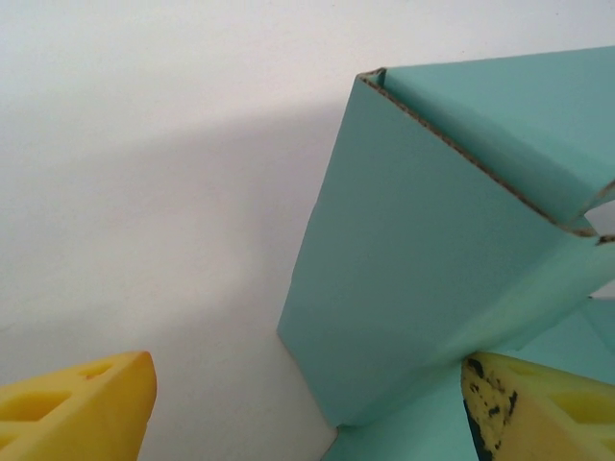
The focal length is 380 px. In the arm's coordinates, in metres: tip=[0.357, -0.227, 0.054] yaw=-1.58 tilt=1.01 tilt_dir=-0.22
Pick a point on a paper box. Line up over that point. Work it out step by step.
Paper box: at (423, 269)
Going straight down, the gripper lands at: (274, 389)
Offset right in the image ≈ 0.008 m
Offset up in the image ≈ 0.011 m
Image right, in the arm's axes = (cos(yaw), sin(yaw)) = (cos(-1.58), sin(-1.58)) = (-0.009, -1.000)
Image up, in the arm's axes = (-sin(yaw), cos(yaw)) = (1.000, -0.009)
Move = offset right × image right + offset up × image up = 0.008 × (-0.009, -1.000) + 0.011 × (1.000, -0.009) = (0.011, -0.008) m
New position = tip + move = (0.357, -0.227) + (0.011, -0.008) = (0.368, -0.235) m
Length of the move = √(0.011² + (-0.008)²) = 0.014 m
Already lined up (within 0.02 m)? 0.014 < 0.02, so yes
